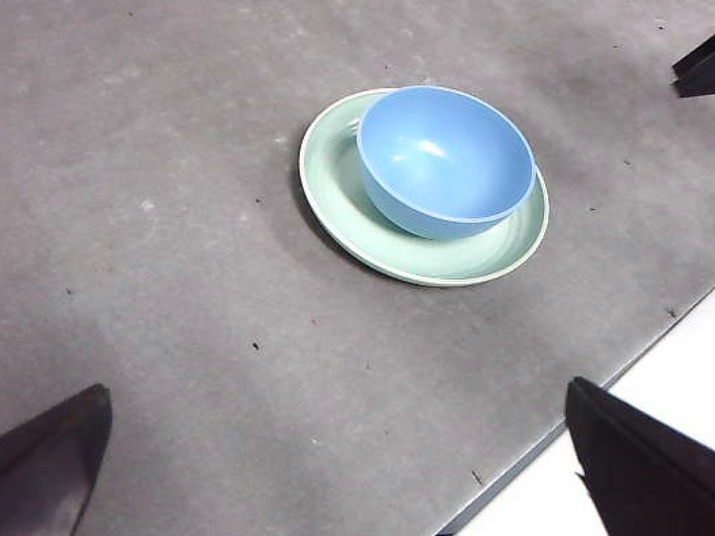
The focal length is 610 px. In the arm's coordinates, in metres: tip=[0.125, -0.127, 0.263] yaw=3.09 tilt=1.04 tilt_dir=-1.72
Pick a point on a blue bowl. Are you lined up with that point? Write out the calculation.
Blue bowl: pixel (447, 164)
Spot straight below the gripper: below the image
Error right in the image ≈ 0.122 m
Error up in the image ≈ 0.316 m
Image right, in the arm's axes = (cos(yaw), sin(yaw)) = (cos(3.09), sin(3.09)) = (-0.999, 0.052)
Image up, in the arm's axes = (-sin(yaw), cos(yaw)) = (-0.052, -0.999)
Move = error right × image right + error up × image up = 0.122 × (-0.999, 0.052) + 0.316 × (-0.052, -0.999) = (-0.138, -0.309) m
Target = tip + move = (0.125, -0.127) + (-0.138, -0.309) = (-0.013, -0.436) m
Distance to move = √((-0.138)² + (-0.309)²) = 0.338 m
Lined up (within 0.02 m)? 0.338 ≥ 0.02, so no
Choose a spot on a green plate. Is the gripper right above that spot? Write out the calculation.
Green plate: pixel (483, 257)
Spot straight below the gripper: below the image
Error right in the image ≈ 0.147 m
Error up in the image ≈ 0.237 m
Image right, in the arm's axes = (cos(yaw), sin(yaw)) = (cos(3.09), sin(3.09)) = (-0.999, 0.052)
Image up, in the arm's axes = (-sin(yaw), cos(yaw)) = (-0.052, -0.999)
Move = error right × image right + error up × image up = 0.147 × (-0.999, 0.052) + 0.237 × (-0.052, -0.999) = (-0.159, -0.229) m
Target = tip + move = (0.125, -0.127) + (-0.159, -0.229) = (-0.034, -0.356) m
Distance to move = √((-0.159)² + (-0.229)²) = 0.279 m
Lined up (within 0.02 m)? 0.279 ≥ 0.02, so no
